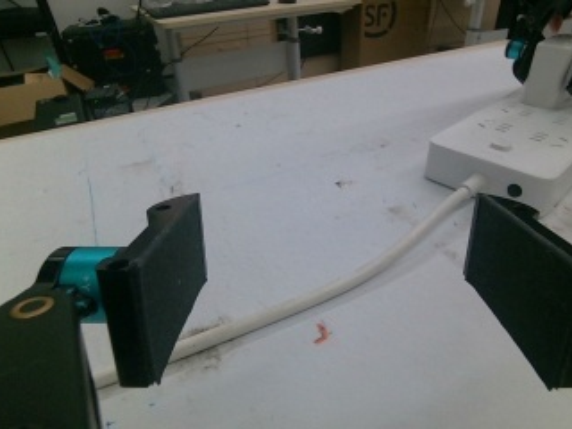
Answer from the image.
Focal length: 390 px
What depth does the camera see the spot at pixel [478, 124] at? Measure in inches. 11.6 in
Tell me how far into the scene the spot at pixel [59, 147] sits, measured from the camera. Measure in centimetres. 38.6 cm
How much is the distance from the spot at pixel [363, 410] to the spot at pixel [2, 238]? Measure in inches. 10.1 in
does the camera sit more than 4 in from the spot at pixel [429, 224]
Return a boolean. True
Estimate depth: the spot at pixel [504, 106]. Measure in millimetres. 321 mm
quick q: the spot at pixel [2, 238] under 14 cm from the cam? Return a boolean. False
